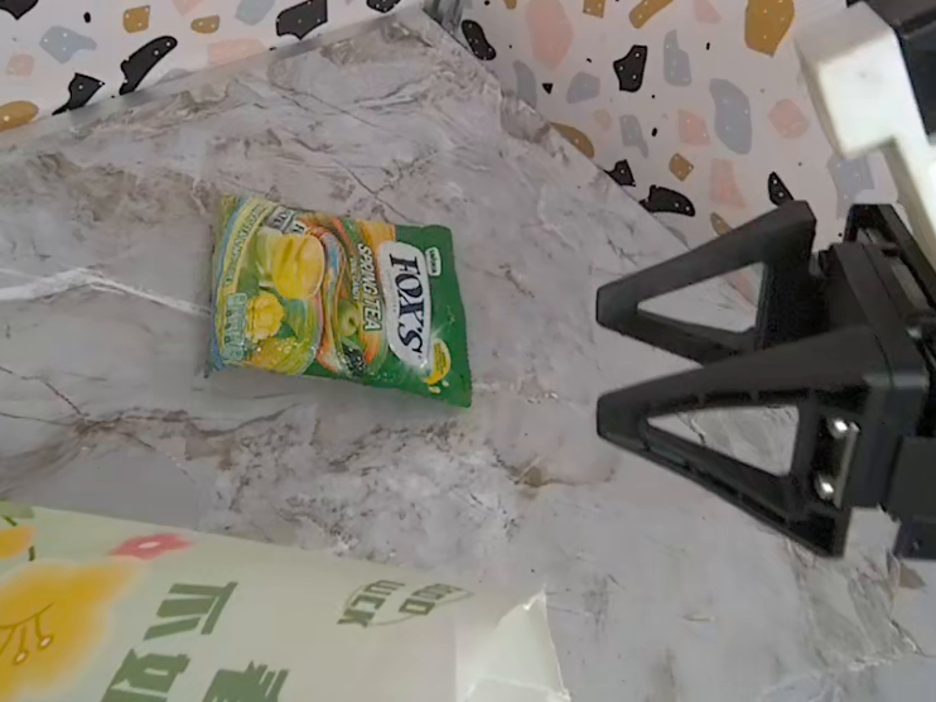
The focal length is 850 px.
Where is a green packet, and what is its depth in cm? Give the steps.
Pixel: (337, 293)
Opposite edges: (214, 280), (463, 317)
Size in pixels = √((463 − 214)² + (317 − 280)²) = 252 px
True size ≈ 15.9 cm
Depth = focal length × true size / size in pixels = 850 × 15.9 / 252 = 53.6 cm
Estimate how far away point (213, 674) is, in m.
0.185
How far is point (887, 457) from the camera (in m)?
0.235
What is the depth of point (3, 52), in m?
0.542
